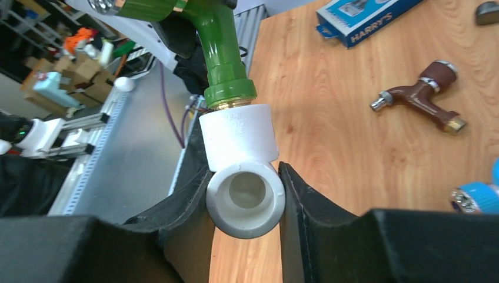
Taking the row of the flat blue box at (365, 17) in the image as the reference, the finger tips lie below it.
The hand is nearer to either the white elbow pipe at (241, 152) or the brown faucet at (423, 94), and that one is the white elbow pipe.
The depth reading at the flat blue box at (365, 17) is 44.1cm.
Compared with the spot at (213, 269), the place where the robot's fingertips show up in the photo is higher.
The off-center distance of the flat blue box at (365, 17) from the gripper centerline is 21.3cm right.
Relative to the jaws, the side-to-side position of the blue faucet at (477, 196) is 23.3cm right.
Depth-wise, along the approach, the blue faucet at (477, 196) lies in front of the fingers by 3.4cm.
